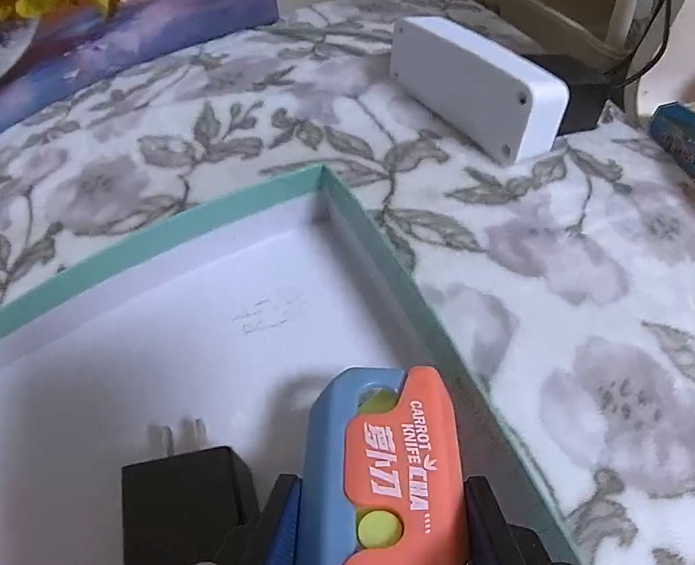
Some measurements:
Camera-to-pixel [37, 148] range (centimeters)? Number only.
28
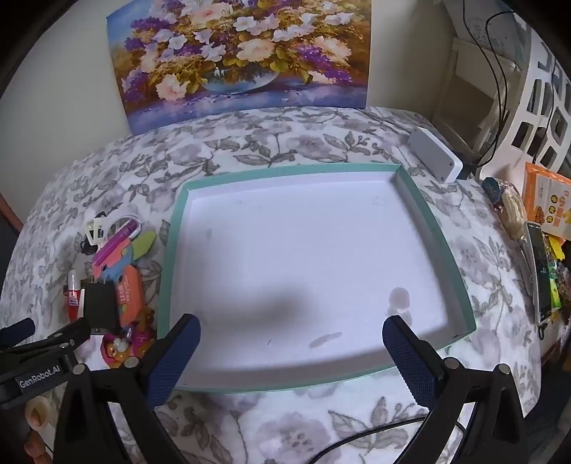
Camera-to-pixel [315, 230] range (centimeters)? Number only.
24
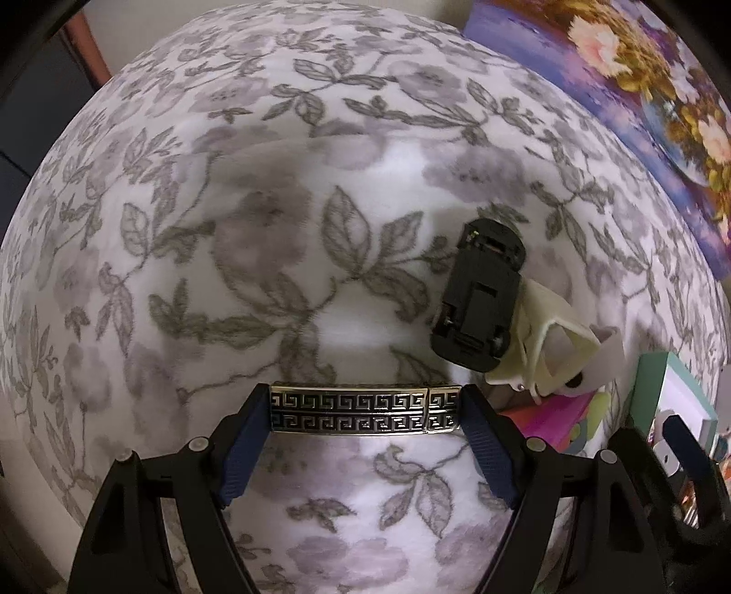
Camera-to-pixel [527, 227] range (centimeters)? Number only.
15
